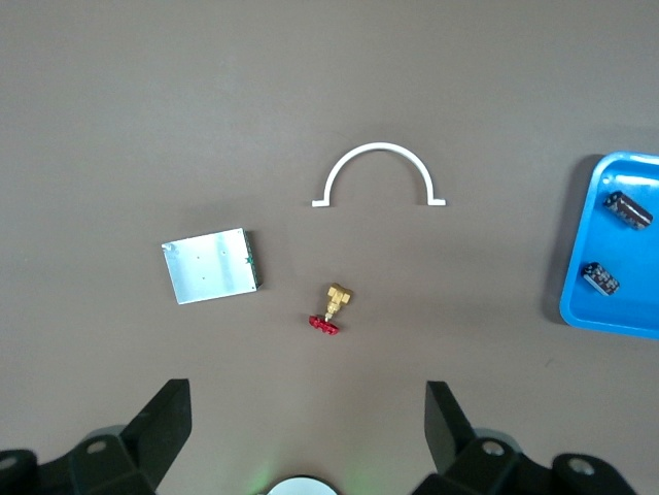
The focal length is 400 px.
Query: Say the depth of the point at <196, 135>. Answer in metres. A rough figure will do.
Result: 0.61
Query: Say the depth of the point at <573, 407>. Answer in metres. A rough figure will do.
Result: 0.66
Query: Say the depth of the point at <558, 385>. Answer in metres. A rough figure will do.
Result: 0.65
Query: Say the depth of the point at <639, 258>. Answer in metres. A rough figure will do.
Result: 0.61
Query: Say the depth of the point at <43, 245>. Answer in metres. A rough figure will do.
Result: 0.66
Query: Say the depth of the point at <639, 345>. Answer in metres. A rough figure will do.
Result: 0.63
